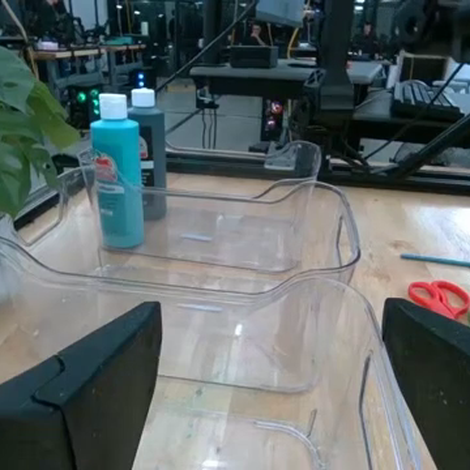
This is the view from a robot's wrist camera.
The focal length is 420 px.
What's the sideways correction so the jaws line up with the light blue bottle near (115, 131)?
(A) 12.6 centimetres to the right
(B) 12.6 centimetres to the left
(B)
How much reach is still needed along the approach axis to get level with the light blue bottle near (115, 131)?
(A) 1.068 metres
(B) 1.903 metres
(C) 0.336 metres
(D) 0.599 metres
(C)
